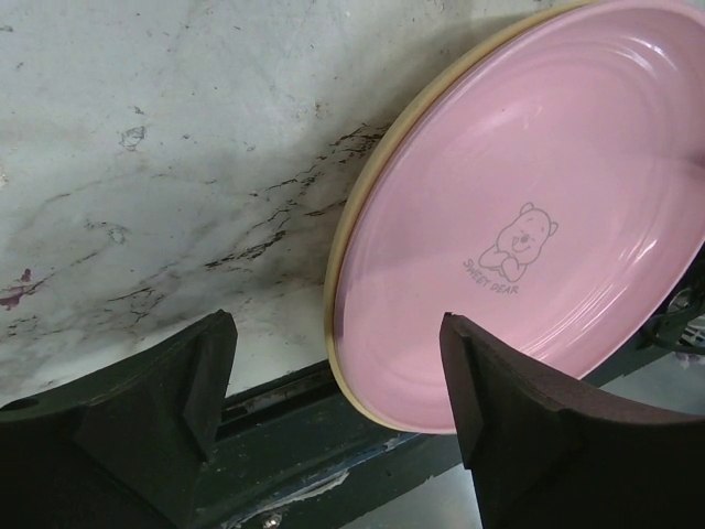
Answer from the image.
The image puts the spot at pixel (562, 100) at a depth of 0.167 m.
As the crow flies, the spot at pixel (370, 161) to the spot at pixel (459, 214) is 0.061 m.
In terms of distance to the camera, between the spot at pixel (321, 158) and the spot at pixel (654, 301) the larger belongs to the spot at pixel (654, 301).
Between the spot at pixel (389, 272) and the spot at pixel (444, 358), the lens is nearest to the spot at pixel (444, 358).
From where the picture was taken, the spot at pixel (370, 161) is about 0.135 m away.
